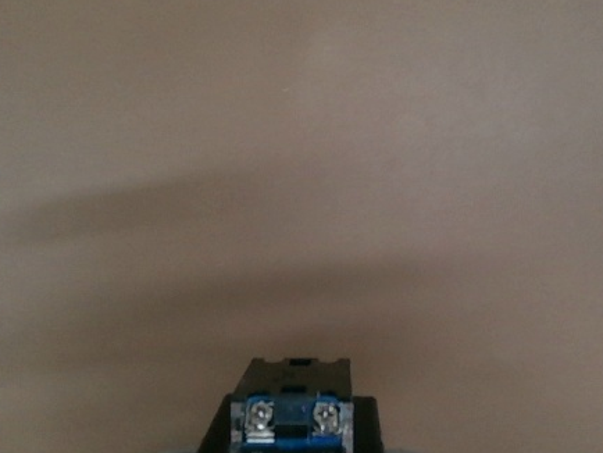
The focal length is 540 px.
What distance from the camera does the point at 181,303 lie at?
503 mm

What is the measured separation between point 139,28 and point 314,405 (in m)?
0.446

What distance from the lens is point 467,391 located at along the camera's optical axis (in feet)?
1.520

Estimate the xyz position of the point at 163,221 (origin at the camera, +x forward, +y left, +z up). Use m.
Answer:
(0.500, 0.125, 0.004)

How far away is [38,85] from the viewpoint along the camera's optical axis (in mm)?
511

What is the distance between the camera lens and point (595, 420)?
445 mm

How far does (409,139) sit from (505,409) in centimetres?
25.1

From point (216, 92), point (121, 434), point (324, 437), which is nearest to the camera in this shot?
point (324, 437)

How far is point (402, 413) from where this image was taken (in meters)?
0.475

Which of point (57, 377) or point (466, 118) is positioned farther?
point (57, 377)

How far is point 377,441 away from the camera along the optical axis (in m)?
0.132

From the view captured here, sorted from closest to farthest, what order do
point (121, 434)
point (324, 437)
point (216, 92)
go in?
point (324, 437), point (216, 92), point (121, 434)

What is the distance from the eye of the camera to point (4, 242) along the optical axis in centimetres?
52.9

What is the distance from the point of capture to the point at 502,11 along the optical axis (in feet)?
1.429

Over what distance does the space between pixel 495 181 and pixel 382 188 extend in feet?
0.313

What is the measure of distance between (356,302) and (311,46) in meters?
0.226

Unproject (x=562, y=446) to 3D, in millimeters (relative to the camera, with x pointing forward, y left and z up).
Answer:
(452, -229, -194)

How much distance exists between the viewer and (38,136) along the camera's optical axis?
515 millimetres

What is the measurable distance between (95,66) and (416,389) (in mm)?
411

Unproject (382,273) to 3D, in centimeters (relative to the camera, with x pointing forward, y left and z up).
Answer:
(46.9, -7.2, -4.1)

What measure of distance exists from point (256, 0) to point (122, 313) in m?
0.308

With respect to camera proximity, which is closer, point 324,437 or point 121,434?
point 324,437

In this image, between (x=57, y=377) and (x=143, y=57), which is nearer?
(x=143, y=57)
